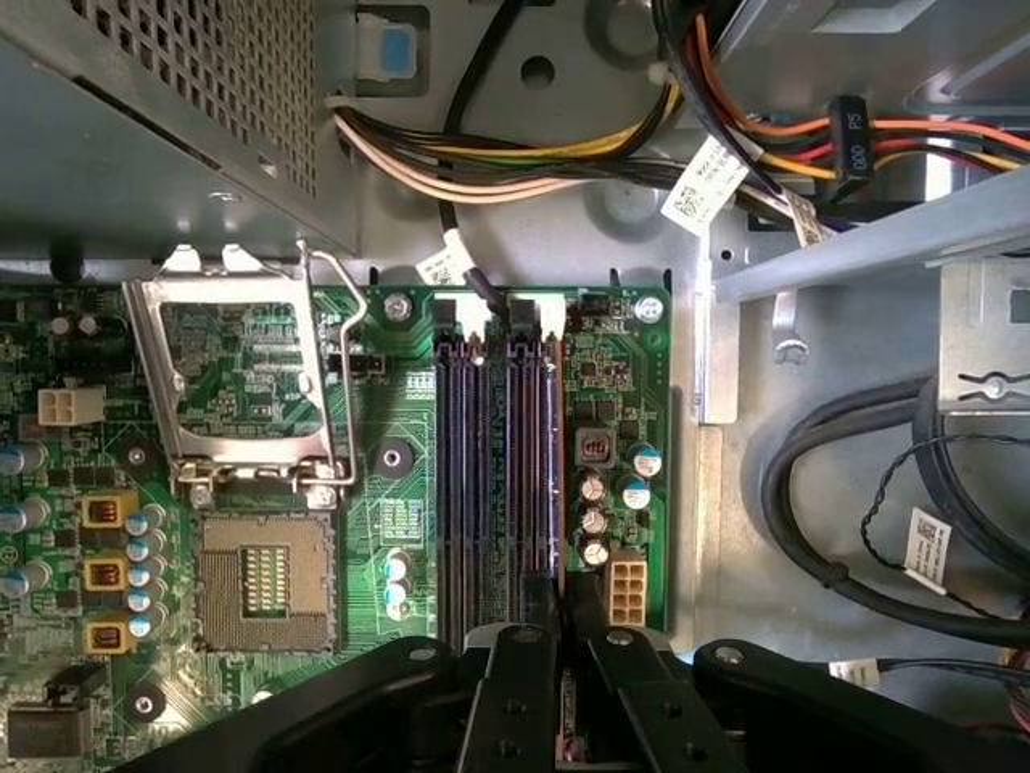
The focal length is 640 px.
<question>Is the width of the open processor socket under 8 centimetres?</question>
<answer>Yep.</answer>
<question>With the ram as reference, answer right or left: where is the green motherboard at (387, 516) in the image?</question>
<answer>left</answer>
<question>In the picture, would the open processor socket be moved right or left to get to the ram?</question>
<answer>right</answer>
